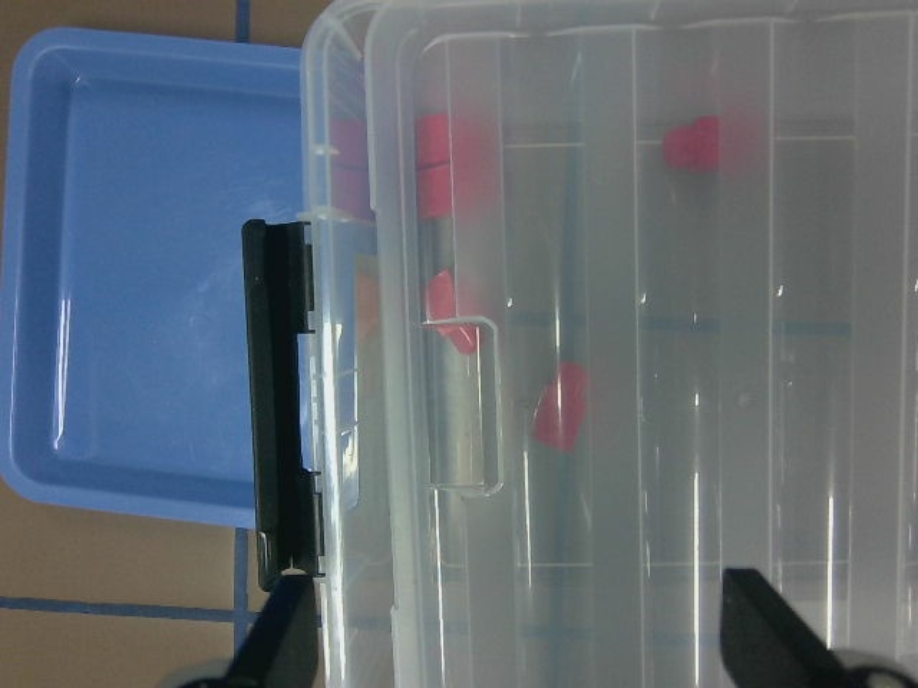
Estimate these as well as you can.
viewer distance to the blue tray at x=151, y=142 = 0.476 m
side shift to align with the blue tray = 0.236 m to the left
TCP vertical move in camera frame for the blue tray = up
